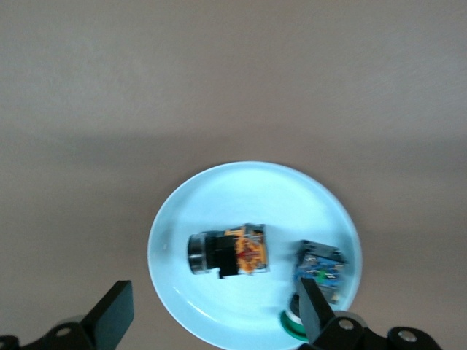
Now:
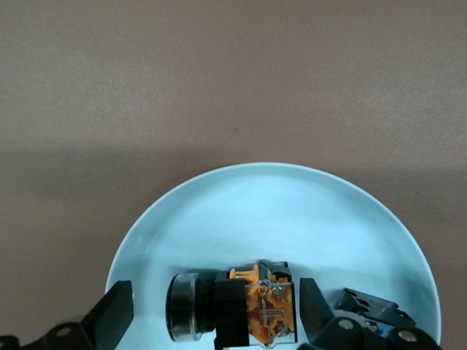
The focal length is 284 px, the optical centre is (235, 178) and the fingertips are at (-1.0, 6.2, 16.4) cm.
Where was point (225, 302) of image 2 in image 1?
[223, 248]
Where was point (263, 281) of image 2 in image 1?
[246, 235]
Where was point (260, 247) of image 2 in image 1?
[246, 214]
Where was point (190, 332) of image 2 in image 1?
[203, 269]
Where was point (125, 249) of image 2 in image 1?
[161, 215]
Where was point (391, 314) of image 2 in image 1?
[330, 253]
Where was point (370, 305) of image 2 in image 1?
[317, 248]
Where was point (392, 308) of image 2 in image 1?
[332, 250]
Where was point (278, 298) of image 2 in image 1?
[256, 245]
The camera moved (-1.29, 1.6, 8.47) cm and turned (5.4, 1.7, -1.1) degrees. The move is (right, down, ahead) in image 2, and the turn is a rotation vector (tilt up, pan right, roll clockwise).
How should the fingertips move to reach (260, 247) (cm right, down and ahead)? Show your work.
Match in image 1: (246, 214)
Lens distortion: small
Without the rotation = (246, 214) rotated by (-5.4, -1.7, 1.1) degrees = (237, 242)
Parallax in x = 237 - 260 = -23 px
Pixels from centre = 237 - 235 = 2 px
Depth = (focal length * move right - pixels from centre * move ahead) / parallax = (284 * (-1.29) - 2 * 8.47) / (-23) = (-366.36 - 16.94) / (-23) = -383.3 / (-23) = 16.7 cm
Right of the camera = (x - centre x) * depth / focal length = (260 - 235) * 16.7 / 284 = 1.5 cm
Down from the camera = (y - centre y) * depth / focal length = (247 - 178) * 16.7 / 284 = 4.1 cm
Offset = (right, down, depth) - fingertips = (1.5, 4.1, 16.7) - (-1.0, 6.2, 16.4) = (2.5, -2.1, 0.3) cm
Between the fingers? no
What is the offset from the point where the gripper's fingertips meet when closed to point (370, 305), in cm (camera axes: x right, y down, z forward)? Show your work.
Match in image 1: (317, 248)
Lens distortion: small
Without the rotation = (317, 248) rotated by (-5.4, -1.7, 1.1) degrees = (308, 278)
Parallax in x = 308 - 370 = -62 px
Pixels from centre = 308 - 235 = 73 px
Depth = (focal length * move right - pixels from centre * move ahead) / parallax = (284 * (-1.29) - 73 * 8.47) / (-62) = (-366.36 - 618.31) / (-62) = -984.67 / (-62) = 15.9 cm
Right of the camera = (x - centre x) * depth / focal length = (370 - 235) * 15.9 / 284 = 7.6 cm
Down from the camera = (y - centre y) * depth / focal length = (305 - 178) * 15.9 / 284 = 7.1 cm
Offset = (right, down, depth) - fingertips = (7.6, 7.1, 15.9) - (-1.0, 6.2, 16.4) = (8.6, 0.9, -0.5) cm
Between the fingers? no
